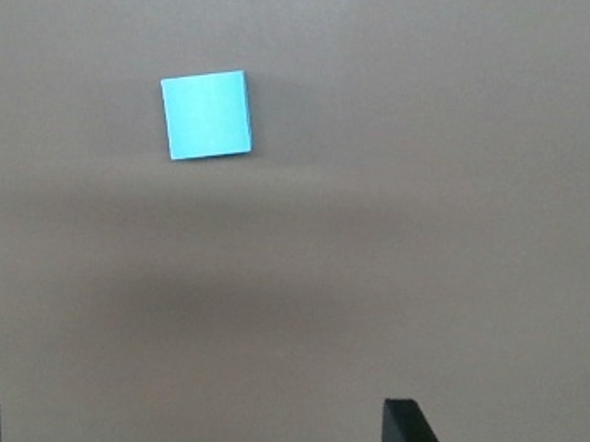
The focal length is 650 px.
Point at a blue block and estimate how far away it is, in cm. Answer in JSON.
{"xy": [208, 124], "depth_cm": 50.9}
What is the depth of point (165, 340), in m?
0.57
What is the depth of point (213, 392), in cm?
57.9
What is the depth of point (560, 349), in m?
0.57
